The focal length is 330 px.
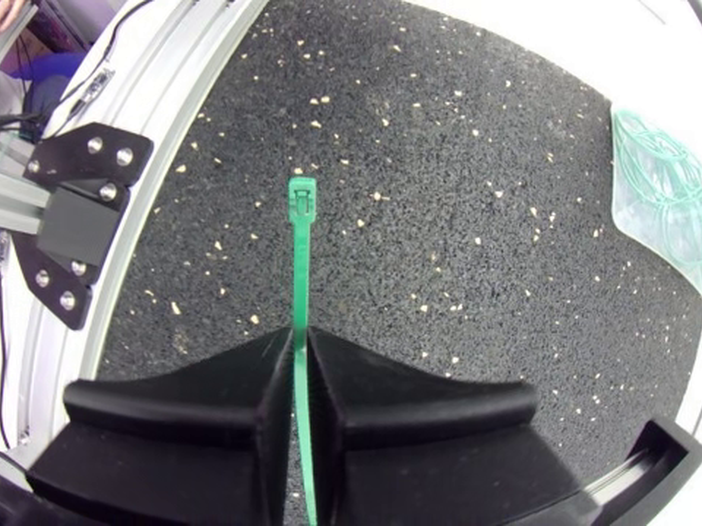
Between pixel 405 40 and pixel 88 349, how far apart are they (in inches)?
14.35

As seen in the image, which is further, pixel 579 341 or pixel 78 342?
pixel 579 341

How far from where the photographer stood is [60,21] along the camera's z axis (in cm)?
70.8

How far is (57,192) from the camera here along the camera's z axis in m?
0.140

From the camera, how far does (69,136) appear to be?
0.193 metres

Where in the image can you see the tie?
(300,265)

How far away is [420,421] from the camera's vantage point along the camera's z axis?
4.2cm

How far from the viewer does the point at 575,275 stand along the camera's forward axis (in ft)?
0.715

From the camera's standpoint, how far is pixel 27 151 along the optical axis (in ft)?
0.657

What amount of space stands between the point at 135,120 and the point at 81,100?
121mm

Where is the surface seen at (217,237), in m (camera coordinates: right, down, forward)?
(-0.093, -0.017, 0.218)

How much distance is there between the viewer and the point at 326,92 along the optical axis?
0.229 metres

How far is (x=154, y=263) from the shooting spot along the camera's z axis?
0.215 meters

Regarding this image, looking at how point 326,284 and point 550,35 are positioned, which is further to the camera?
point 550,35

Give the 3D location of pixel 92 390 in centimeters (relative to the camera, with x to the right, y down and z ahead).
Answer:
(-3.4, 1.9, 3.3)

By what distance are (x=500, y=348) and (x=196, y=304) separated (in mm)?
216

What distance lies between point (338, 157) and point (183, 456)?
0.705 feet

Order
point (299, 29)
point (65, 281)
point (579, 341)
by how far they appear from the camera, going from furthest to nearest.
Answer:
1. point (299, 29)
2. point (579, 341)
3. point (65, 281)
